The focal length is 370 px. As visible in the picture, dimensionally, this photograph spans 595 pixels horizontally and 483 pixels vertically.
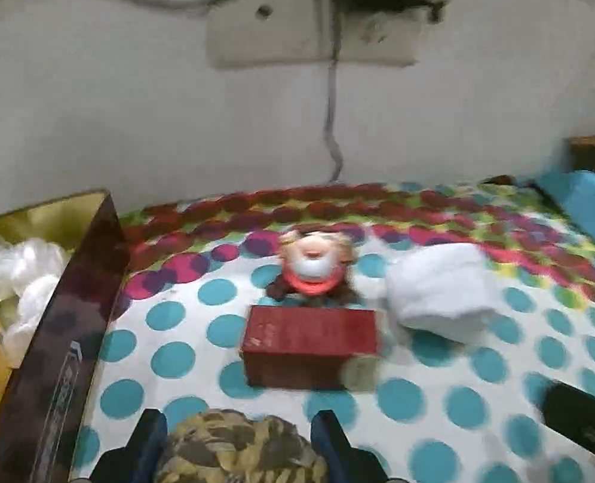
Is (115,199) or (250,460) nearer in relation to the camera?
(250,460)

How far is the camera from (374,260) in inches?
9.67

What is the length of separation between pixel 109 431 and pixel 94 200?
0.163 metres

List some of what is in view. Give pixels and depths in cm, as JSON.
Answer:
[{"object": "gold tray", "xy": [53, 397], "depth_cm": 12.1}, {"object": "rolled white cloth", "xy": [444, 289], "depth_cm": 16.6}, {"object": "dotted tablecloth", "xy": [453, 415], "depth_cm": 14.9}, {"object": "red box", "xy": [307, 346], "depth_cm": 14.9}, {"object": "small figurine", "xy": [311, 268], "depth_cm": 17.8}]

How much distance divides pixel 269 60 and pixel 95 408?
10.88 inches

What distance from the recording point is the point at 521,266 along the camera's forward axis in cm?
24.5

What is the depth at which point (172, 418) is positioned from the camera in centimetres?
14.8

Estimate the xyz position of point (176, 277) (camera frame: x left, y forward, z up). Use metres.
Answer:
(0.080, 0.233, -0.023)

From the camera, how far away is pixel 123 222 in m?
0.297

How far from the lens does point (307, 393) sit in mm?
161

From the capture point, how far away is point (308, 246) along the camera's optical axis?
0.609ft

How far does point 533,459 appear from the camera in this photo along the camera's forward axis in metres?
0.125

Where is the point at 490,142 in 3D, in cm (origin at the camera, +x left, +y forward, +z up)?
(-20.6, 34.5, 11.3)

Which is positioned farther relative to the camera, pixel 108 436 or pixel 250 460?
pixel 108 436

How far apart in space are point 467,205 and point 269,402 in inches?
10.19

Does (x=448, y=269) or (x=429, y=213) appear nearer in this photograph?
(x=448, y=269)

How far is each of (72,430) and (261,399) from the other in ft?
0.307

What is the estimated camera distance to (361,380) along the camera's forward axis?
0.508 ft
